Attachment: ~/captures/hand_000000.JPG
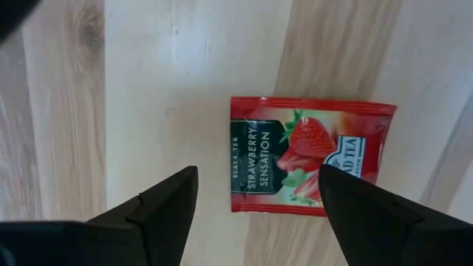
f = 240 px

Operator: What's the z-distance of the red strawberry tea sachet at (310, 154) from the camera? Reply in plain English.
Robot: Roughly 12.4 cm.
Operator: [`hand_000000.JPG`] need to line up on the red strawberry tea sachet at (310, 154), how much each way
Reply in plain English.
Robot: Slide 2.8 cm right and 0.4 cm up.
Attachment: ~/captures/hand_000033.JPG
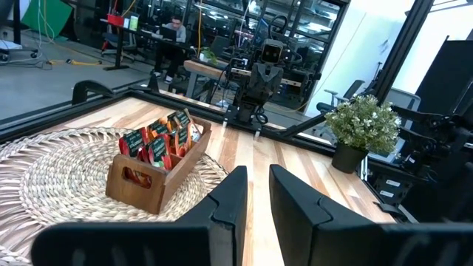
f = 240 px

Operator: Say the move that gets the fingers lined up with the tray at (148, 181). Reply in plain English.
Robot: Slide 12.8 cm left and 10.9 cm down.
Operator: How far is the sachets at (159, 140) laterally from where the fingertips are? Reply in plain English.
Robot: 12.7 cm left.
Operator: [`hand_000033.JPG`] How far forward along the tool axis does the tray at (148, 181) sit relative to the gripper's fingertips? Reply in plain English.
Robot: Looks like 17.8 cm.
